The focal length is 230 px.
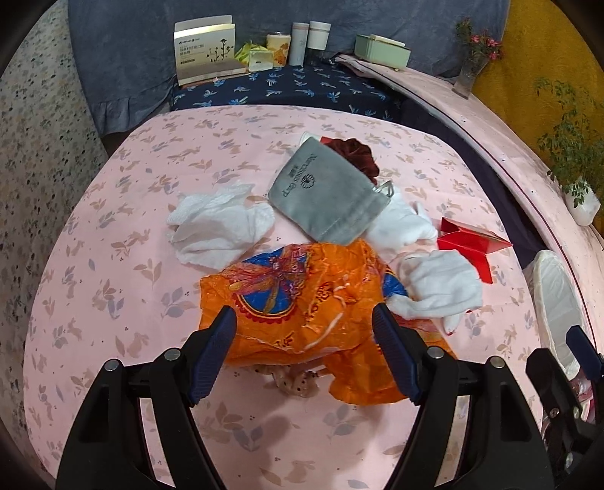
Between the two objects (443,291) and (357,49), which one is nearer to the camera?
(443,291)

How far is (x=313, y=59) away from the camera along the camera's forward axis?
2.377 ft

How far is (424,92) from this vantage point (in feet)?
1.63

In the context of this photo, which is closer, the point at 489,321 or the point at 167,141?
the point at 489,321

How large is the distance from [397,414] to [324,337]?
4.22 inches

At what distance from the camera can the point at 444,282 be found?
5.95 inches

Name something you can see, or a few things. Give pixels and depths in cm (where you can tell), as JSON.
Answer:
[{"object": "red folded card", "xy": [472, 241], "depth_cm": 22.2}, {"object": "grey pouch", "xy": [324, 192], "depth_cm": 20.2}, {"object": "crumpled orange plastic bag", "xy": [302, 313], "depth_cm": 12.7}, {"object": "dark red scrunchie", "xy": [358, 150]}, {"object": "pink table", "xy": [113, 264], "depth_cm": 18.1}]

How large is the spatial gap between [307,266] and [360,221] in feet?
0.23

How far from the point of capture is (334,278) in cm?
14.4

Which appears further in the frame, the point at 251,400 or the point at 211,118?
the point at 211,118

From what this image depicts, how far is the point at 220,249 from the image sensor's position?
185 mm

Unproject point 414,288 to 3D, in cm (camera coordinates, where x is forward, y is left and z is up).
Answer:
(16.3, -8.6, -3.3)

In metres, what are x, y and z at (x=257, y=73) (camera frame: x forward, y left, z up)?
(0.583, 0.145, 0.549)

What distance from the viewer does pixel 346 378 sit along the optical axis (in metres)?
0.12

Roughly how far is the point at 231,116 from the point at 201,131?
0.220ft

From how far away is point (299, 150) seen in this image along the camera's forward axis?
0.20m

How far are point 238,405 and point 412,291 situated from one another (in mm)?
157

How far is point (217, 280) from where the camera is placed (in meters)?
0.16
